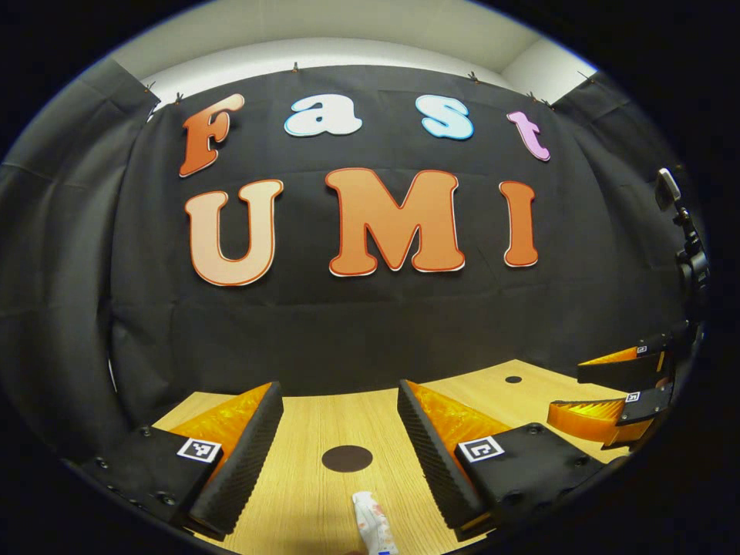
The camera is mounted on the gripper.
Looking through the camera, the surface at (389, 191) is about 21 in away.
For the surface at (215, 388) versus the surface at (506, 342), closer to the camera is the surface at (215, 388).
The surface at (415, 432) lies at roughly 4 in from the camera.
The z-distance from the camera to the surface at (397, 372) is 22 in.
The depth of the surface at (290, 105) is 20 in.
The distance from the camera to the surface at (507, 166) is 24 in.
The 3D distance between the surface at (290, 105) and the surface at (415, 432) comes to 30 in.
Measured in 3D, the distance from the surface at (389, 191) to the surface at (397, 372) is 19 in.
